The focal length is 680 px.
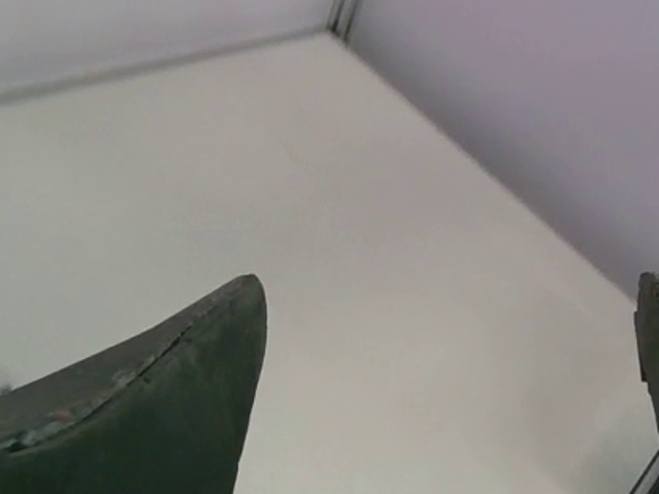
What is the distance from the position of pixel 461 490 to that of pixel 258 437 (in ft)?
0.589

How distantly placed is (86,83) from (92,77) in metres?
0.015

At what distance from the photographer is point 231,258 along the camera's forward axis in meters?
0.702

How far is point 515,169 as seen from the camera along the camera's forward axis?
935 millimetres

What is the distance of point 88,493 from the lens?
8.5cm

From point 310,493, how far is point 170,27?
0.580 metres

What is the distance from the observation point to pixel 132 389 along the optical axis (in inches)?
3.72

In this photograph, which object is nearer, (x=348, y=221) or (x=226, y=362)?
(x=226, y=362)

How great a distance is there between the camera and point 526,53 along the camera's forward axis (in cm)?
85.2

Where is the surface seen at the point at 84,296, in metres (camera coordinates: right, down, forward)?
(-0.205, 0.041, 0.638)

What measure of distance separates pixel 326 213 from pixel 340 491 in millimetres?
311

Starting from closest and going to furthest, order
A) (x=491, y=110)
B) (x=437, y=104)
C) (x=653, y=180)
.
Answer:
1. (x=653, y=180)
2. (x=491, y=110)
3. (x=437, y=104)

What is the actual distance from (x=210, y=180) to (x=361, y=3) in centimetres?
43.6

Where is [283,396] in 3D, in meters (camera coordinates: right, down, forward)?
(-0.036, 0.129, 0.617)

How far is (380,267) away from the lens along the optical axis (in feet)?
2.428

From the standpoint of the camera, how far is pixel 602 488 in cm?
62.2

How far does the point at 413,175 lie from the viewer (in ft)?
2.804

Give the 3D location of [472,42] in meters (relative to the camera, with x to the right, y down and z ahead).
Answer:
(0.196, -0.282, 0.907)

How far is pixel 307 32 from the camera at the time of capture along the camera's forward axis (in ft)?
3.332

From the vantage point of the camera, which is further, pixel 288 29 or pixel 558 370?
pixel 288 29

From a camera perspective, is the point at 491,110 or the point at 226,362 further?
the point at 491,110

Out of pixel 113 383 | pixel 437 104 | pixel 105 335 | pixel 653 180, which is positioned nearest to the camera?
pixel 113 383

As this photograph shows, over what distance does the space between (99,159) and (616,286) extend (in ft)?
2.004
